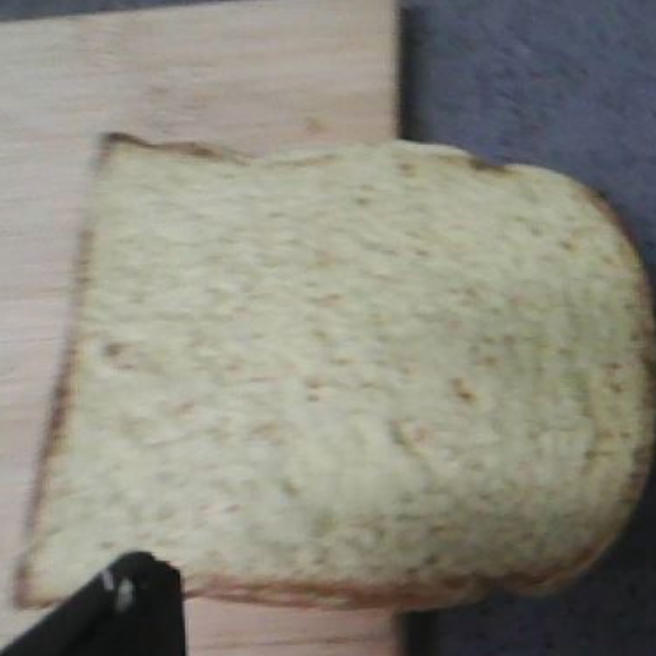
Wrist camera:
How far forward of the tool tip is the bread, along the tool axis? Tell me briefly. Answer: Something like 96 millimetres.
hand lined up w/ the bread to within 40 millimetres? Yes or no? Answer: yes
